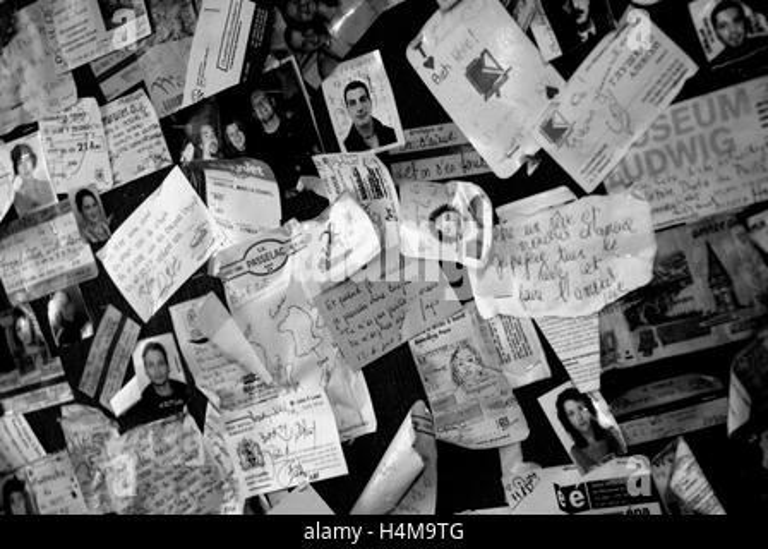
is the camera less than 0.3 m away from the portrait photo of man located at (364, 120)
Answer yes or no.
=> no
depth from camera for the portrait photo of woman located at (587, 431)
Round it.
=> ~60 cm
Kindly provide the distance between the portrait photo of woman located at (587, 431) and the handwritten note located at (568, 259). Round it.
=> ~8 cm
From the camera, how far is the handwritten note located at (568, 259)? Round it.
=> ~59 cm
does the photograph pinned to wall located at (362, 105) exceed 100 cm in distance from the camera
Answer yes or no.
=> no
